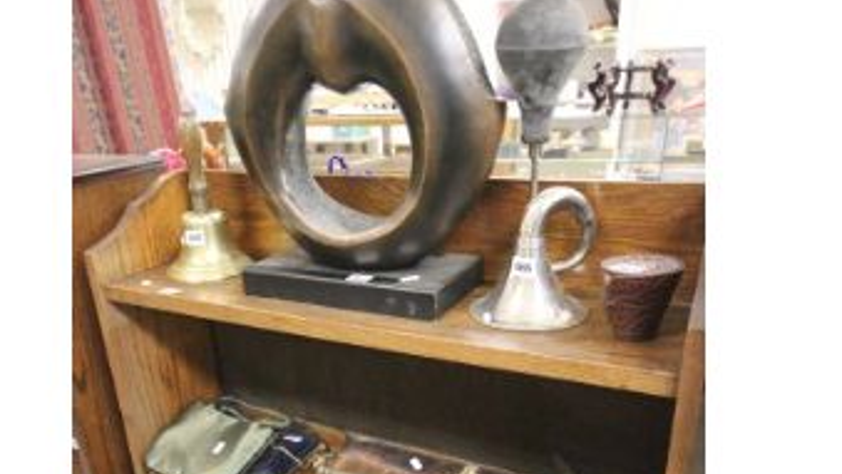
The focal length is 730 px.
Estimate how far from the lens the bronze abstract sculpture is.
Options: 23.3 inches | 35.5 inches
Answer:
35.5 inches
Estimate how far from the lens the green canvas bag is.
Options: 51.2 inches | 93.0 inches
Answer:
51.2 inches
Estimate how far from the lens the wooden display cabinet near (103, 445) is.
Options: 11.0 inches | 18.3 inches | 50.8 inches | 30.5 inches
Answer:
50.8 inches
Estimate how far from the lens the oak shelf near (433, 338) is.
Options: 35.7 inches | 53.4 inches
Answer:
35.7 inches
